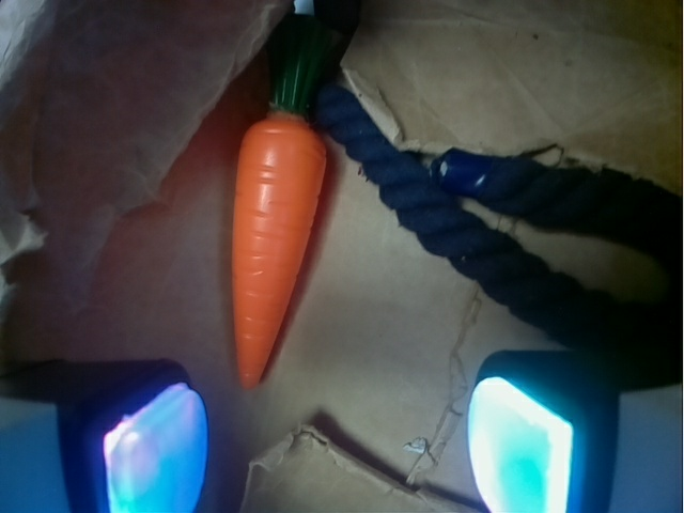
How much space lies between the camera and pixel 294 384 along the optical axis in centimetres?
13.3

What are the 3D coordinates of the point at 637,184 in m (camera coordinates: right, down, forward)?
(0.082, -0.020, 0.086)

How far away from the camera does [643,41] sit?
0.10 m

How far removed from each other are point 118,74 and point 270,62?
5.2 centimetres

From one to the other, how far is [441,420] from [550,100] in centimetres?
10.9

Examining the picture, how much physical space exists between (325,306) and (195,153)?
69 millimetres

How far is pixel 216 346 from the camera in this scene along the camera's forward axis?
13.5cm

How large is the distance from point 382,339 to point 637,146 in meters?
0.10

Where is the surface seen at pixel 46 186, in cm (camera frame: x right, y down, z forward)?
(-6.2, -1.7, 7.4)

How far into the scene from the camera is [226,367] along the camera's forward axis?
136 millimetres

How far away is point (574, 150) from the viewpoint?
0.329ft

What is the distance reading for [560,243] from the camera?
103mm

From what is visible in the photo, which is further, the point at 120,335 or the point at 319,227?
the point at 319,227

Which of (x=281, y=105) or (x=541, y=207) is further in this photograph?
(x=281, y=105)

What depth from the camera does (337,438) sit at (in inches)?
4.90

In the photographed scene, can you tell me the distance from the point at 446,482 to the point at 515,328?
0.178ft

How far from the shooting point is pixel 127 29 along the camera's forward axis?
74 millimetres

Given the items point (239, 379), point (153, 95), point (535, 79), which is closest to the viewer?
point (153, 95)

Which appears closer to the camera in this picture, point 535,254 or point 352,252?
point 535,254

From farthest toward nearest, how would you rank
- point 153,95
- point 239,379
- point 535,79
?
1. point 239,379
2. point 535,79
3. point 153,95

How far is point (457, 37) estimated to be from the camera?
0.385 feet

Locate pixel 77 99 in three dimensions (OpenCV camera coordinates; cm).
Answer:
(-5.5, -3.6, 7.3)

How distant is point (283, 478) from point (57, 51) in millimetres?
141
